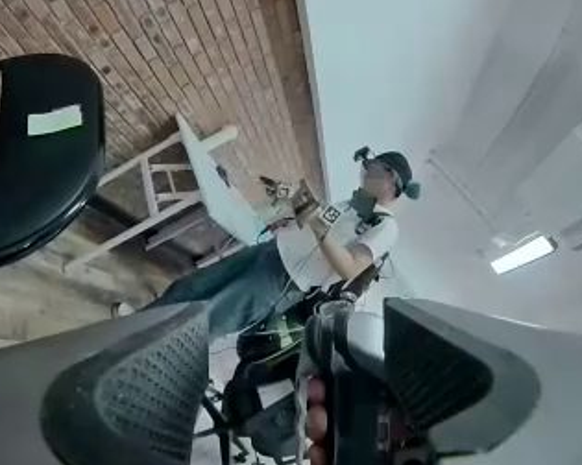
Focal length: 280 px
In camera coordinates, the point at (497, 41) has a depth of 152.2 cm.
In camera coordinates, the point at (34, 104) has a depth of 27.8 cm.
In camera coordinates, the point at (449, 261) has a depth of 350.6 cm.
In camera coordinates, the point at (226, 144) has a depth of 148.7 cm.
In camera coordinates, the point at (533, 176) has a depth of 173.4 cm.
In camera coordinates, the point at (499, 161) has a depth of 231.3 cm.
